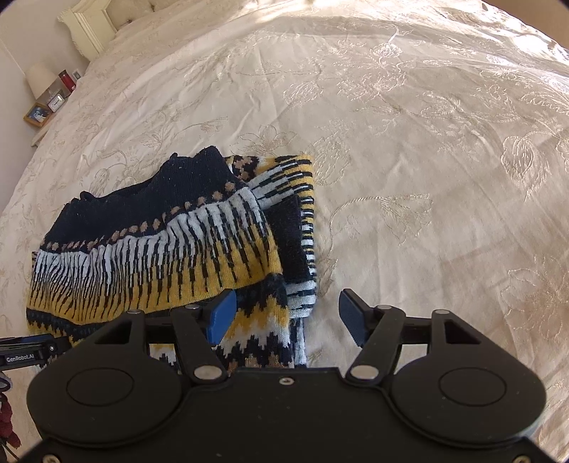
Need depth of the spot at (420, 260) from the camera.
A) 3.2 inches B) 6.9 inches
B
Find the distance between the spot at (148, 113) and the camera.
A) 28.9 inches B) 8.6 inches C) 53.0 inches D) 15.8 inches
D
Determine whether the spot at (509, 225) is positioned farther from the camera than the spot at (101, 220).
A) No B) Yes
A
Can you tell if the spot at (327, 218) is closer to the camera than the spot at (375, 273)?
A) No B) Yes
A
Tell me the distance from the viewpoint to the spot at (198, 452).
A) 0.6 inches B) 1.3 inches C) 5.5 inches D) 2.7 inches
B
